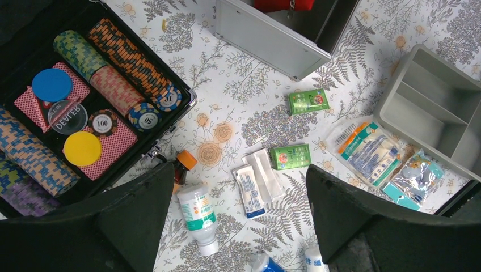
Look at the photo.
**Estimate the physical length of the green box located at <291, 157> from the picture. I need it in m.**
Estimated 0.062 m.

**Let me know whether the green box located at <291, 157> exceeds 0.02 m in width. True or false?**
True.

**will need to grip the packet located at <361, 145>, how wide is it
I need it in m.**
My estimate is 0.118 m.

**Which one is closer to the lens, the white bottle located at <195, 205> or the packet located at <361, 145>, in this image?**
The white bottle, I think.

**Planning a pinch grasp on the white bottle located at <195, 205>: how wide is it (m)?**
Somewhere near 0.042 m.

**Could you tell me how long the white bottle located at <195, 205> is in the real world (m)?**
It's about 0.104 m long.

